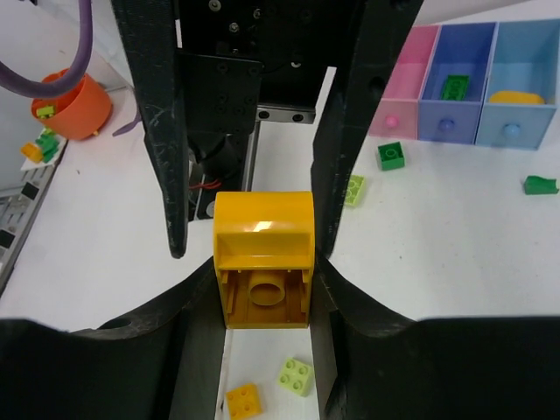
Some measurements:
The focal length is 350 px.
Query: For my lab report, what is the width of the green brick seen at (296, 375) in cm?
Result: Around 3.3 cm
